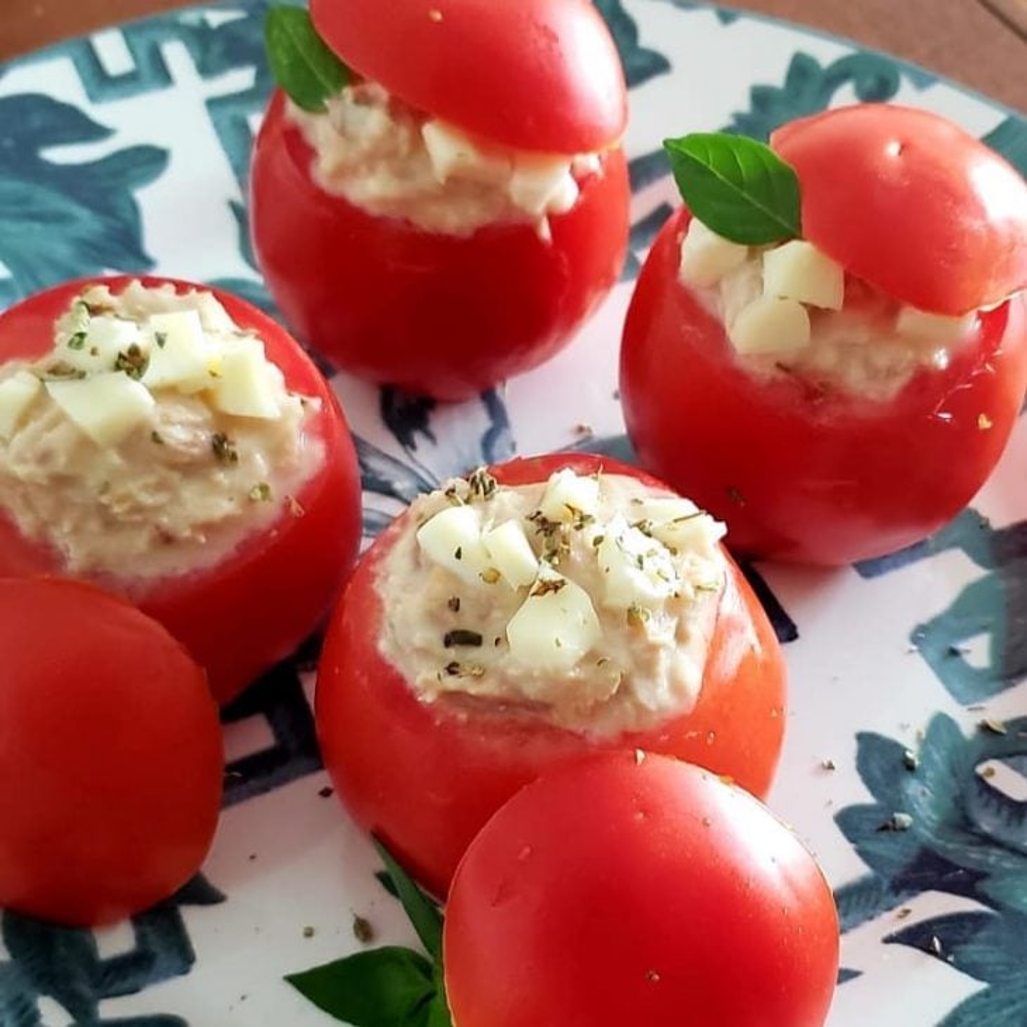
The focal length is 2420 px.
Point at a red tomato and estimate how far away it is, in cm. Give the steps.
Location: (502, 750)
Endpoints: (321, 746), (781, 678)
Size in pixels = sqrt((781 - 321)**2 + (746 - 678)**2) = 465 px
True size ~ 6.8 cm
Depth = focal length * true size / size in pixels = 2420 * 6.8 / 465 = 35.4 cm
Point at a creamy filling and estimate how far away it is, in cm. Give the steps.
Location: (555, 600)
Endpoints: (380, 591), (715, 608)
Size in pixels = sqrt((715 - 380)**2 + (608 - 591)**2) = 335 px
True size ~ 4.8 cm
Depth = focal length * true size / size in pixels = 2420 * 4.8 / 335 = 34.7 cm
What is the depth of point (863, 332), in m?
0.382
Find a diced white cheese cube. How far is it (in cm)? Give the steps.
Location: (104, 404)
Endpoints: (49, 394), (151, 411)
Size in pixels = sqrt((151 - 49)**2 + (411 - 394)**2) = 103 px
True size ~ 1.5 cm
Depth = focal length * true size / size in pixels = 2420 * 1.5 / 103 = 35.2 cm
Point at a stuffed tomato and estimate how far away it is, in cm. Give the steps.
Location: (539, 649)
Endpoints: (320, 721), (746, 585)
Size in pixels = sqrt((746 - 320)**2 + (721 - 585)**2) = 447 px
True size ~ 6.4 cm
Depth = focal length * true size / size in pixels = 2420 * 6.4 / 447 = 34.6 cm
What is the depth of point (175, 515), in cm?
36.3
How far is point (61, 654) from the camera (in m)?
0.340
